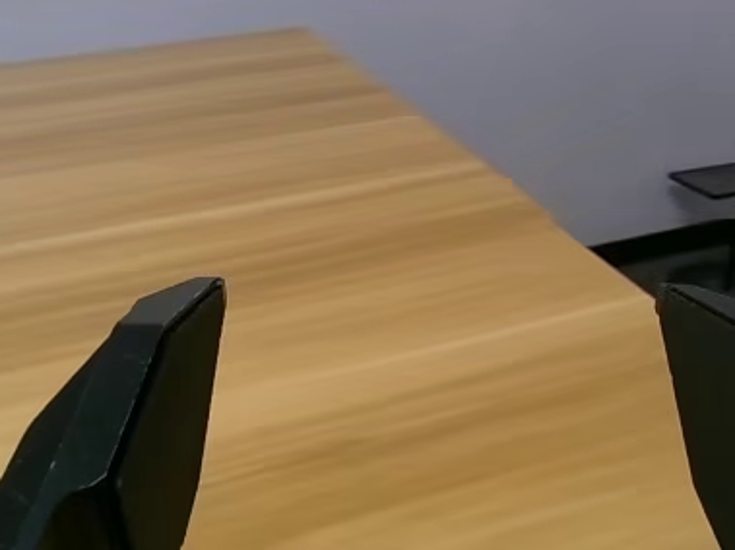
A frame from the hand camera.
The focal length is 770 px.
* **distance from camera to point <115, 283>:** 0.46m
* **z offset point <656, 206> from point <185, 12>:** 0.47m
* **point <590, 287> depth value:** 0.40m
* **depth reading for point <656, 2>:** 1.47m
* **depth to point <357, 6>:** 1.31m
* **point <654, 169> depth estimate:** 1.65m
